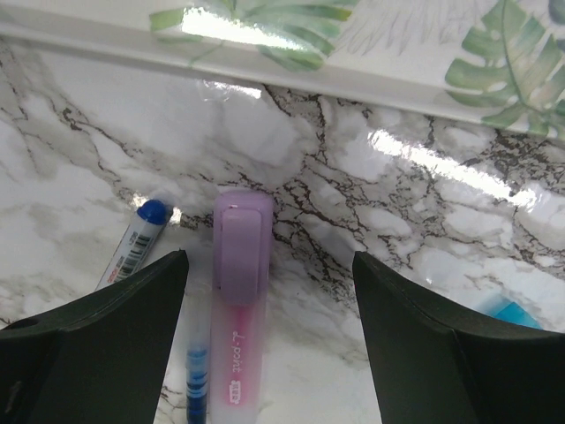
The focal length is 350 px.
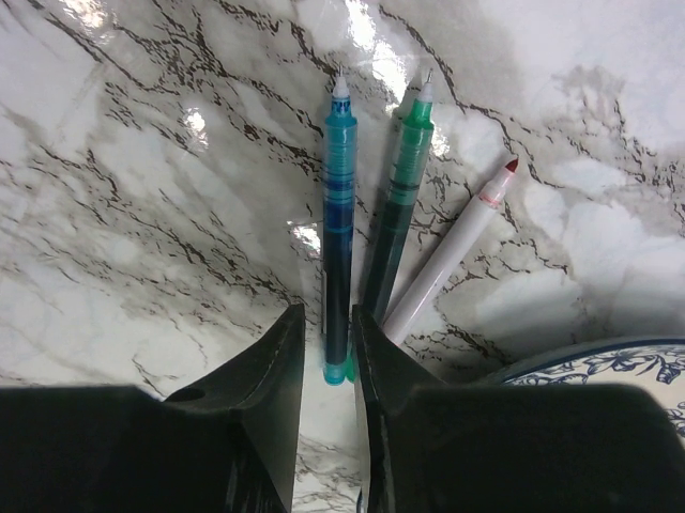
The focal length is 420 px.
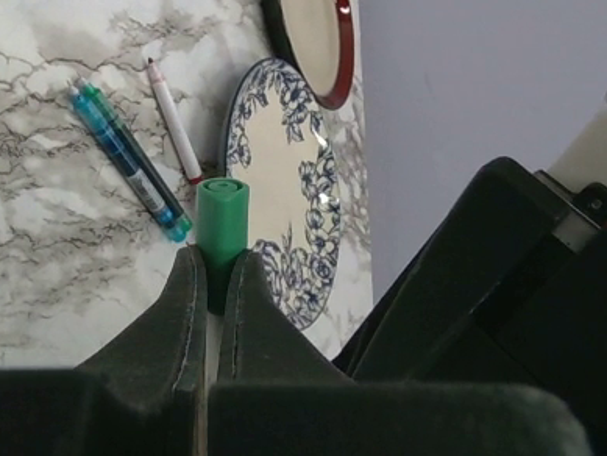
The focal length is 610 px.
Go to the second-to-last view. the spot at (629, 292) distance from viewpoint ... 180 millimeters
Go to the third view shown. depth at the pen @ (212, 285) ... 119 millimeters
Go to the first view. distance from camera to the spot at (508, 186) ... 148 millimeters
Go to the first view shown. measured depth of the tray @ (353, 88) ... 119 millimeters
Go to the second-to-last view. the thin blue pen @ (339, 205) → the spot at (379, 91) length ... 33 millimeters
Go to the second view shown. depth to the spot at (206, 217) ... 129 millimeters
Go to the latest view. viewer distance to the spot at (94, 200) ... 313 millimeters
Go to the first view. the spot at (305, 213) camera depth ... 148 millimeters
